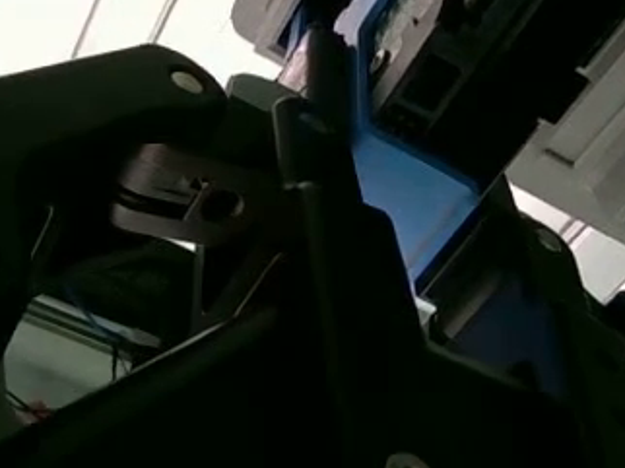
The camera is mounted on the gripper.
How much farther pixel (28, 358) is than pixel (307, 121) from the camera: 48.8 inches.
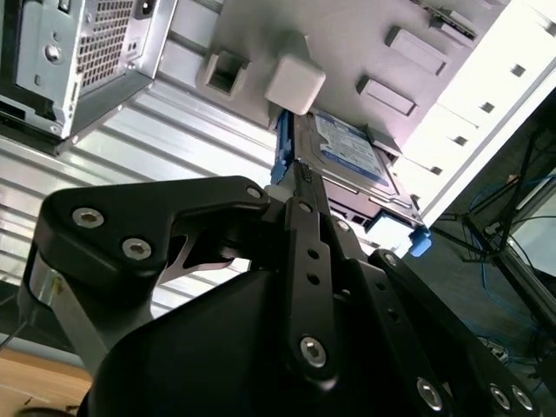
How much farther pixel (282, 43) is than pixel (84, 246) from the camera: 9.5 inches.
